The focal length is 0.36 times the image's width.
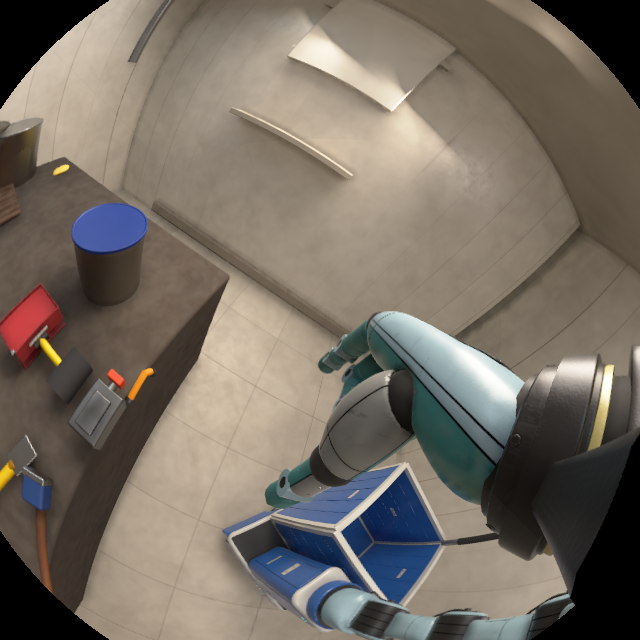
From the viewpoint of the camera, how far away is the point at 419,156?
43.76 inches

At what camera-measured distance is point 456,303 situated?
5.571ft

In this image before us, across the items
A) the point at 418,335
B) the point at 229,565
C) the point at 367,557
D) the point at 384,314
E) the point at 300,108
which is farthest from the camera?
the point at 300,108

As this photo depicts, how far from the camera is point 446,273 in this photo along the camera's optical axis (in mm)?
1567

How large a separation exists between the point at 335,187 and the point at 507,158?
4.142 feet

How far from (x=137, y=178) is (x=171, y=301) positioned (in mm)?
2065

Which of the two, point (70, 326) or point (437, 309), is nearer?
point (70, 326)

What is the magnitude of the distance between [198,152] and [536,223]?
2.673 m

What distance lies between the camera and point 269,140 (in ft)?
3.986

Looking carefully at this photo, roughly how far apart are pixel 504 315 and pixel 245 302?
2205mm

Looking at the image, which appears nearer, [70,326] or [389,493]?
[70,326]

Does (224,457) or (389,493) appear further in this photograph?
(224,457)

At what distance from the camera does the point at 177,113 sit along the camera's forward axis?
106.7 cm

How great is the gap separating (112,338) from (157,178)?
1927 mm

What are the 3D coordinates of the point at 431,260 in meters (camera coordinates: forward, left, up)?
(1.537, -0.827, 0.441)

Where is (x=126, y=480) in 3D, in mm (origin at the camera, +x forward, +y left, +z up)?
(620, 912, -757)

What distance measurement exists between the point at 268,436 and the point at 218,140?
6.821ft

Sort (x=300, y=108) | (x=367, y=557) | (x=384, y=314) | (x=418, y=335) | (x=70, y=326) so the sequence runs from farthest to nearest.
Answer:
(x=300, y=108) → (x=367, y=557) → (x=70, y=326) → (x=384, y=314) → (x=418, y=335)

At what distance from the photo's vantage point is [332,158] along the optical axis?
1244 mm

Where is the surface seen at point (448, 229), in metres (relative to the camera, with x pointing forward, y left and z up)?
(1.362, -0.902, 0.635)

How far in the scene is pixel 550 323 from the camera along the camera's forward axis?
3.574ft

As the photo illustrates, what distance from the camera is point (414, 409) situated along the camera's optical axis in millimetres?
72

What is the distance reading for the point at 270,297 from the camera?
1971mm
